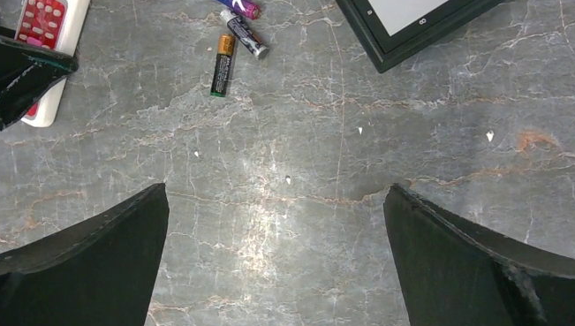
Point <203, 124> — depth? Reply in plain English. Point <203, 124> appears at a camera distance of 10.8 in.
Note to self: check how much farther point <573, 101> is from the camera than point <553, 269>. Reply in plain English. From the viewpoint, point <573, 101> is farther than point <553, 269> by approximately 5.3 in.
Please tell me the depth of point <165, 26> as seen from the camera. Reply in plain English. Relative to the camera, point <165, 26> sits at a depth of 11.0 in.
